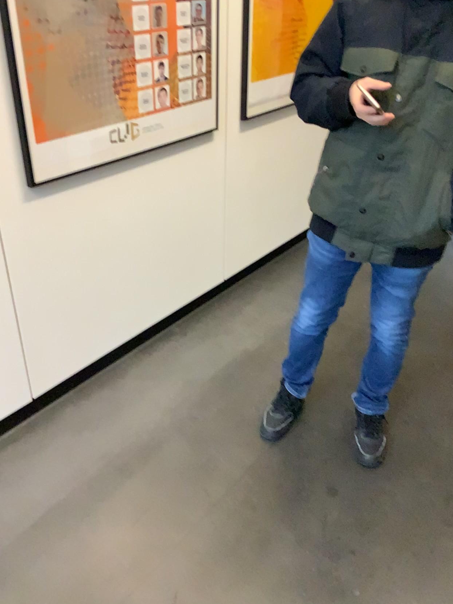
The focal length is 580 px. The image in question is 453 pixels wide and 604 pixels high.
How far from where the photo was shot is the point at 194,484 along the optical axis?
6.17 feet

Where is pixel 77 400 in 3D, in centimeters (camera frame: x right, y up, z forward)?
(-56, -37, 222)

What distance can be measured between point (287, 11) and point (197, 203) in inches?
37.9

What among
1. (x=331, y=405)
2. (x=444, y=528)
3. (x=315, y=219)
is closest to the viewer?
(x=315, y=219)

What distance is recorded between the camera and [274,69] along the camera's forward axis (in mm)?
2606

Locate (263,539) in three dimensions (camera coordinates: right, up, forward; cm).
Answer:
(11, -69, 171)

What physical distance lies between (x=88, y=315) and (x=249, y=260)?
107 centimetres

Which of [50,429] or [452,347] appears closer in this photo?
[50,429]

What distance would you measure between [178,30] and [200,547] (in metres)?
1.72

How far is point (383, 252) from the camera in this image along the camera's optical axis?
155 centimetres

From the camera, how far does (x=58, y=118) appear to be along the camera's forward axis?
1.76 m

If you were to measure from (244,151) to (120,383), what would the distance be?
1.18 metres

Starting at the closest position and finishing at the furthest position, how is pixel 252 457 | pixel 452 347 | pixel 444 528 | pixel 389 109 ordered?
1. pixel 389 109
2. pixel 444 528
3. pixel 252 457
4. pixel 452 347

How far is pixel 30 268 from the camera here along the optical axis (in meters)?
1.90

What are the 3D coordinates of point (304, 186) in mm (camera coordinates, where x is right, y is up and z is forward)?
(431, 640, 3191)

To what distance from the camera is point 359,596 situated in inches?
61.7

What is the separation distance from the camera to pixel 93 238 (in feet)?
6.82

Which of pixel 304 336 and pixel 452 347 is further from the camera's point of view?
pixel 452 347

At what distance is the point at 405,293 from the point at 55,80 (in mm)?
1205

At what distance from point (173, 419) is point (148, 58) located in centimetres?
128

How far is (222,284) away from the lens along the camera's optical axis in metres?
2.92

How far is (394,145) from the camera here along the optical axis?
1.42 meters

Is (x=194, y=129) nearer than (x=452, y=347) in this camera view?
Yes
